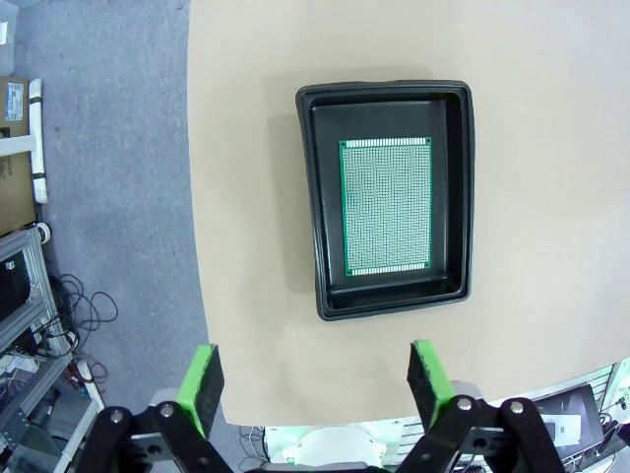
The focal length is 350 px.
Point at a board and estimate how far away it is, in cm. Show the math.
Location: (386, 206)
Edge pixels: (385, 138), (389, 272)
Size in pixels = sqrt((389 - 385)**2 + (272 - 138)**2) = 134 px
Physical size ~ 11.9 cm
Depth = focal length * physical size / size in pixels = 350 * 11.9 / 134 = 31.1 cm
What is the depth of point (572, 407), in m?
0.562
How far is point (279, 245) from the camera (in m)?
0.308
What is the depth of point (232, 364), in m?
0.344
